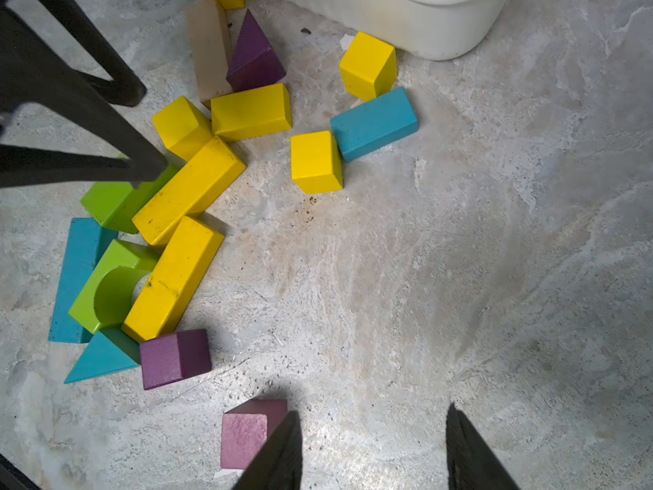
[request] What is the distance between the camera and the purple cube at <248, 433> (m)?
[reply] 0.20 metres
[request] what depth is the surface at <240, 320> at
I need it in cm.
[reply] 24 centimetres
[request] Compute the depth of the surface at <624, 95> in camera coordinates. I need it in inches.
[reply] 8 inches
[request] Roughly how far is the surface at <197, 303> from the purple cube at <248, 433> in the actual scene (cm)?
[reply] 10 centimetres
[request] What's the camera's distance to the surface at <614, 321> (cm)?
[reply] 18 centimetres
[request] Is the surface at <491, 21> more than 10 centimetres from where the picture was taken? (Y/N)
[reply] Y
